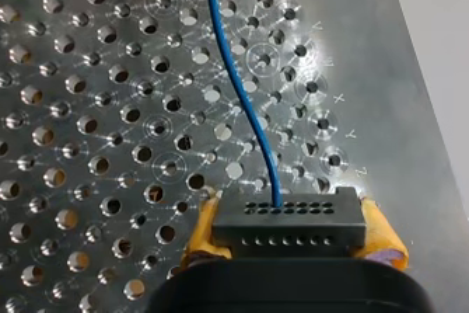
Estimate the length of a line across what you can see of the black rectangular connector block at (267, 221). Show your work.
True size ~ 3.9 cm
Edges: (214, 221), (363, 221)
Size in pixels = 363 - 214 = 149 px
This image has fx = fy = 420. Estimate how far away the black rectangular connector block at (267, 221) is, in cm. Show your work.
Depth = focal length * true size / size in pixels = 420 * 3.9 / 149 = 11.0 cm
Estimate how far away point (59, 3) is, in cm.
20.3
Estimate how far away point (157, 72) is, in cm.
20.7
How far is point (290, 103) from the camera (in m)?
0.217
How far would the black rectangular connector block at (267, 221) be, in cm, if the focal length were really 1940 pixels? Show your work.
Depth = focal length * true size / size in pixels = 1940 * 3.9 / 149 = 50.8 cm
